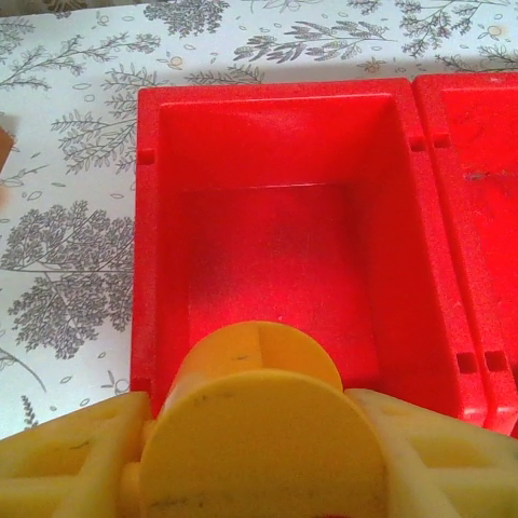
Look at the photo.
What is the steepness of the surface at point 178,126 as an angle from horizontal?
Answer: 87 degrees
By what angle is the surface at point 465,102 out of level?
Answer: 87 degrees
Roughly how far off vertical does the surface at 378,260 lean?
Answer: 2 degrees
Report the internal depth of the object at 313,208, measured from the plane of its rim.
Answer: 74 mm
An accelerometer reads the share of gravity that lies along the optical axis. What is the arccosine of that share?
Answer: 19 degrees
